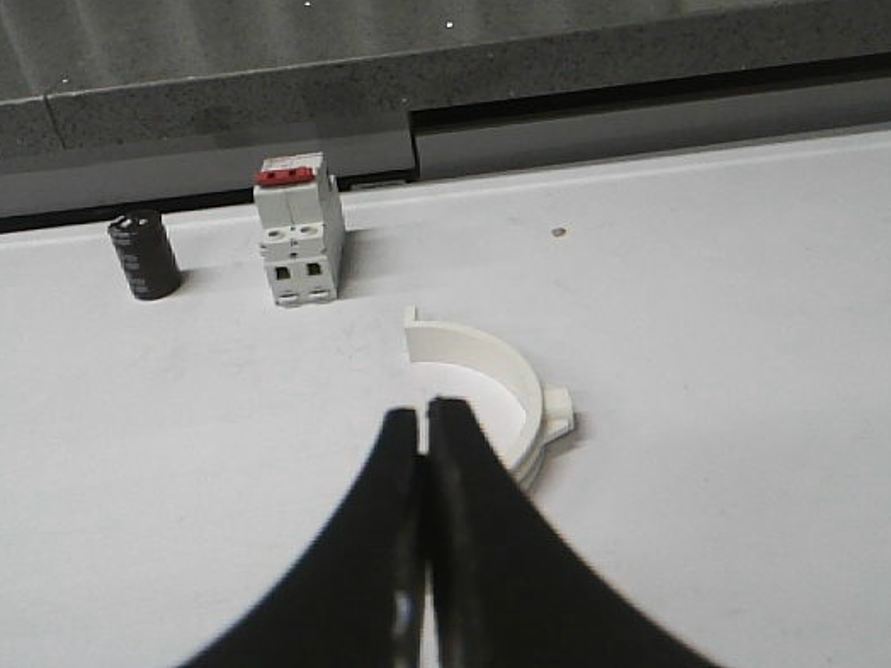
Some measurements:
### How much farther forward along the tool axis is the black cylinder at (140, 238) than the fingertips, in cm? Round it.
35 centimeters.

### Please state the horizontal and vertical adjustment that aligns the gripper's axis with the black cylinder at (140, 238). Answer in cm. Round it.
Left: 16 centimeters / down: 10 centimeters.

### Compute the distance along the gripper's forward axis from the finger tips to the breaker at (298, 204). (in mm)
335 millimeters.

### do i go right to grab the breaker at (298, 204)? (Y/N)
N.

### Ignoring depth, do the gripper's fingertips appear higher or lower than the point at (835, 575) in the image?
Higher.

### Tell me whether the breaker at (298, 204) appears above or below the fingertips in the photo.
Above.

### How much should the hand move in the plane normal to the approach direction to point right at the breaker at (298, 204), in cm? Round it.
Left: 7 centimeters / down: 7 centimeters.

